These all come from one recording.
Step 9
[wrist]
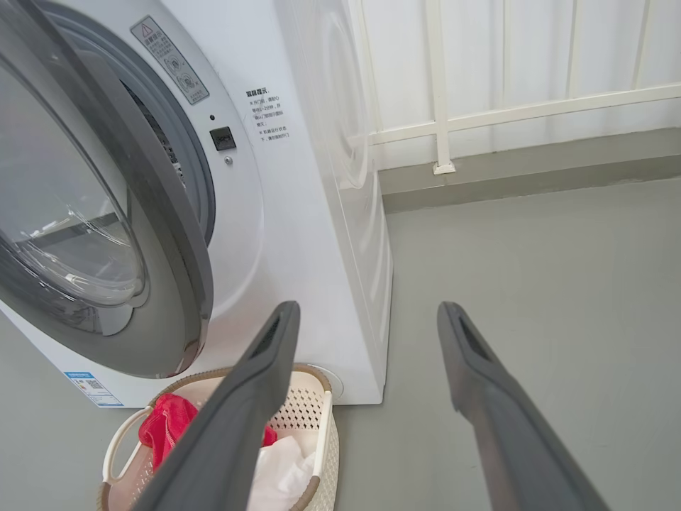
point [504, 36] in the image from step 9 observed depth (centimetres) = 114.6
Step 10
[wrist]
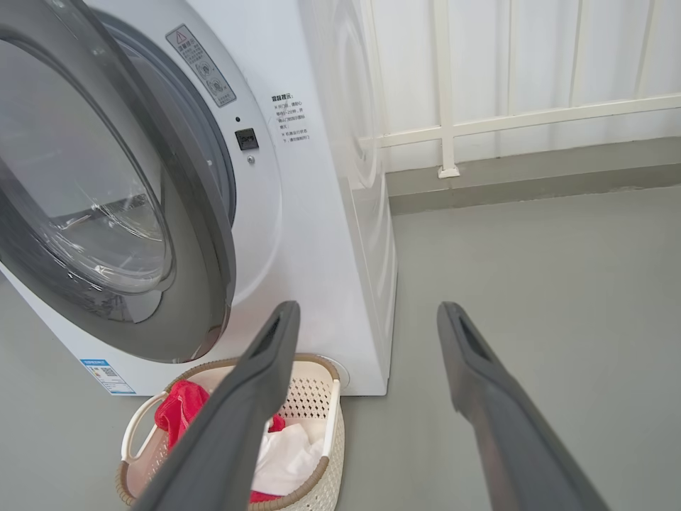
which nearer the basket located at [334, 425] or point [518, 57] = basket located at [334, 425]
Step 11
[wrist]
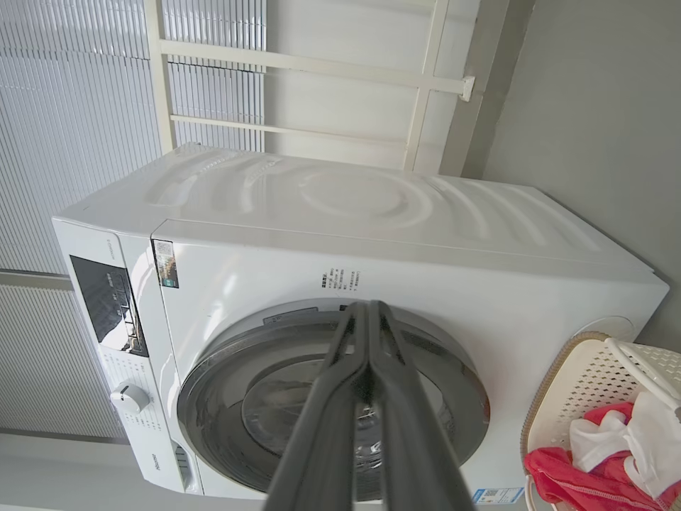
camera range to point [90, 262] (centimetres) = 46.3
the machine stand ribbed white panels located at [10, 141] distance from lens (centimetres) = 133.0
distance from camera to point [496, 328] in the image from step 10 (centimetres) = 72.3
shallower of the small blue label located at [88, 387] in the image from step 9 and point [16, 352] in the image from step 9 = small blue label located at [88, 387] in the image from step 9
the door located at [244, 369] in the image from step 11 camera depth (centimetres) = 48.2
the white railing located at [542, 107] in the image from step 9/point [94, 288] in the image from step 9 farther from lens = white railing located at [542, 107] in the image from step 9
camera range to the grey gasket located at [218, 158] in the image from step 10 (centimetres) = 44.3
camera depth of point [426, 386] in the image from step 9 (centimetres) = 62.5
